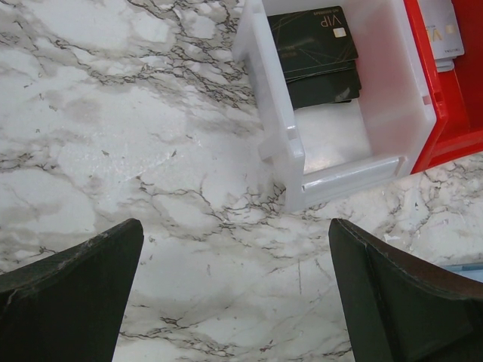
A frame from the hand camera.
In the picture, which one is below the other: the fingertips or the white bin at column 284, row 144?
the fingertips
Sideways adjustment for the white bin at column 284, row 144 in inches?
right by 1.2 inches
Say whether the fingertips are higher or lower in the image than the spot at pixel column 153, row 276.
higher
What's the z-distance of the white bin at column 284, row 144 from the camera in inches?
8.9 inches
